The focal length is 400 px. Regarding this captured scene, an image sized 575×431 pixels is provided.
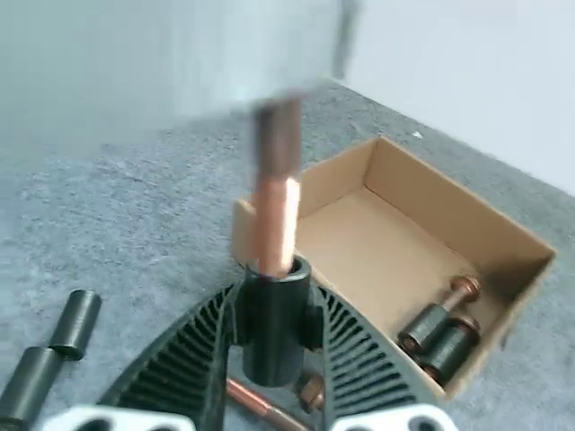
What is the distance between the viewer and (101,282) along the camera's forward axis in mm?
248

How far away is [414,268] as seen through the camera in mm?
297

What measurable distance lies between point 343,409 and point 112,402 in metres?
0.04

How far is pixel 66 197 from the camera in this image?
0.29 metres

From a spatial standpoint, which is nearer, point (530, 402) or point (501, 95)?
point (530, 402)

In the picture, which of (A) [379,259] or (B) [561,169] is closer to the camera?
(A) [379,259]

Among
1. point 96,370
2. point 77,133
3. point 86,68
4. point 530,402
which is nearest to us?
point 96,370

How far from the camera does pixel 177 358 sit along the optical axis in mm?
89

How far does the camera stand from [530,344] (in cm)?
26.8

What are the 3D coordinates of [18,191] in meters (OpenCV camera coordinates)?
(-0.200, -0.017, 0.291)

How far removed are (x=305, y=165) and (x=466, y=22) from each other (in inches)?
8.22

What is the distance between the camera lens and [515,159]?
42.3 centimetres

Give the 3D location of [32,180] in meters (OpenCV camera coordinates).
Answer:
(-0.197, -0.026, 0.302)

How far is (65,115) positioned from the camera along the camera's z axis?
36.8cm

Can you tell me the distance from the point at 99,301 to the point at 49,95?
10.20 inches

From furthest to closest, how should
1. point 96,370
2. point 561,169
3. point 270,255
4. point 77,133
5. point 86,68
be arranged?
point 86,68 → point 561,169 → point 77,133 → point 96,370 → point 270,255

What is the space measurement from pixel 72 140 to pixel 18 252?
12.6 cm

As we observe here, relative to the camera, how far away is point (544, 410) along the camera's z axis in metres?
0.24

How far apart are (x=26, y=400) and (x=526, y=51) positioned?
1.464ft

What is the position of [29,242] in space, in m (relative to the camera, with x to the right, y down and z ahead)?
(-0.172, 0.017, 0.260)

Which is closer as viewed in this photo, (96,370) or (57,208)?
(96,370)

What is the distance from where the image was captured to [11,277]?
0.24 meters

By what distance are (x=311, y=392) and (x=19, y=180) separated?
25.9cm
